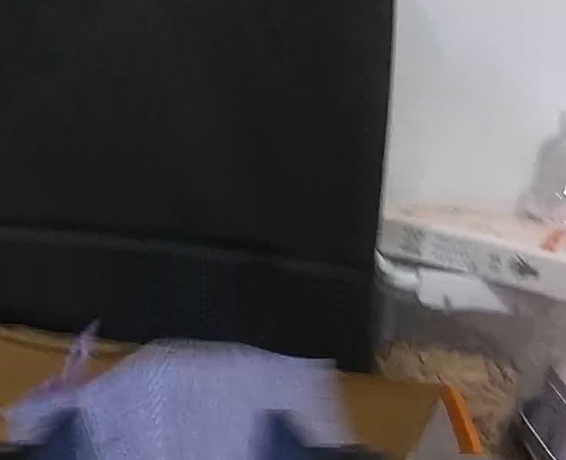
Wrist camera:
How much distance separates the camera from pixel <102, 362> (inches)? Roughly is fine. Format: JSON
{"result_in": 12}
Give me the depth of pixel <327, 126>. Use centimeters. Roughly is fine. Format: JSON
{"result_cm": 28}
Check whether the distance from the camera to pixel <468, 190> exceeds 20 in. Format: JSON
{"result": false}
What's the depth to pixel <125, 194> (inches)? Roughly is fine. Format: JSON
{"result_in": 12}
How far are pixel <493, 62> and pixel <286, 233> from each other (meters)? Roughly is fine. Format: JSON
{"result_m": 0.22}
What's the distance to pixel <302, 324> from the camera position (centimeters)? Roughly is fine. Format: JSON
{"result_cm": 31}
